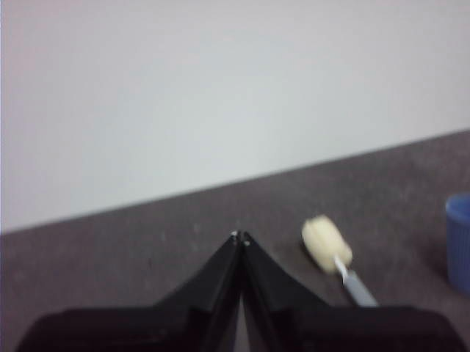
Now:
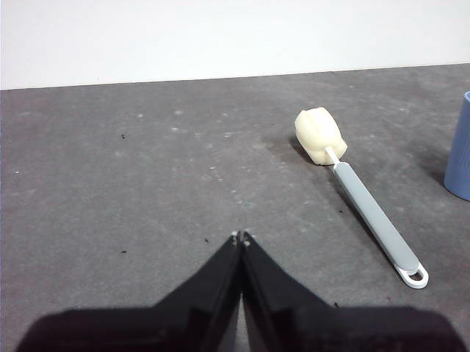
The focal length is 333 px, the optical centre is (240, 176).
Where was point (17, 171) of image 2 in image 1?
hidden
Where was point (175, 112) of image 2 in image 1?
[193, 228]
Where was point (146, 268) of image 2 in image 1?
out of view
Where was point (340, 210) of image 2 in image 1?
hidden
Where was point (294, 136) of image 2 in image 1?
[303, 240]
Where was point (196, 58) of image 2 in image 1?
[207, 170]
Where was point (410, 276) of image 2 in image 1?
out of view
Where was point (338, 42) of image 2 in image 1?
[331, 136]
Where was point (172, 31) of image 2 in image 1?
[184, 153]
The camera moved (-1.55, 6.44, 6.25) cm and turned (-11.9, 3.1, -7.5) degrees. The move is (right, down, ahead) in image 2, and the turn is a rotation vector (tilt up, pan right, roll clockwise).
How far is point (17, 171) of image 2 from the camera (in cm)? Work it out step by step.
In image 1: hidden, so can't triangulate
Depth ≈ 40.0 cm
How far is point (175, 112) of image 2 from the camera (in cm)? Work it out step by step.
In image 1: (193, 228)
Lens distortion: small
Corrected for the turn = (193, 228) rotated by (11.9, -3.1, 7.5) degrees = (173, 151)
Shift in y = 151 − 112 = 39 px
Pixels from centre = 151 − 176 = -25 px
Depth = (focal length × move down − pixels from centre × move ahead) / shift = (333 × 6.44 − (-25) × 6.25) / 39 = (2144.52 − (-156.25)) / 39 = 2300.77 / 39 = 59.0 cm
